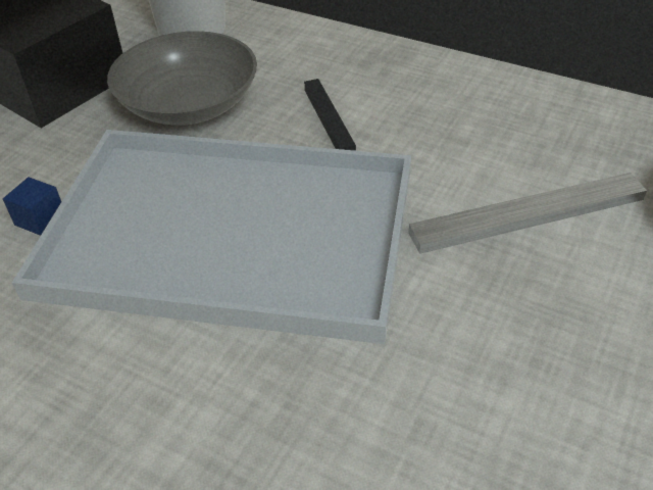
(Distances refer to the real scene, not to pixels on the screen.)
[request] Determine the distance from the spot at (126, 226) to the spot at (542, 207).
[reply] around 0.304 m
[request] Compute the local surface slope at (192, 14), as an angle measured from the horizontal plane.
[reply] around 87 degrees
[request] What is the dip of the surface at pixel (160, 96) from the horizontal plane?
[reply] around 0 degrees
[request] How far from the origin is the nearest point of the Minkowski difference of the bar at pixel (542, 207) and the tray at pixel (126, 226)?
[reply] around 0.005 m
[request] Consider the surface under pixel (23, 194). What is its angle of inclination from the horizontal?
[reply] around 0 degrees
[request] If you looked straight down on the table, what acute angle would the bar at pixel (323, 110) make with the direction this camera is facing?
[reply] around 16 degrees
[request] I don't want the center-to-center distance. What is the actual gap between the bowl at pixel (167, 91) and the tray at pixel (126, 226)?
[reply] around 0.012 m
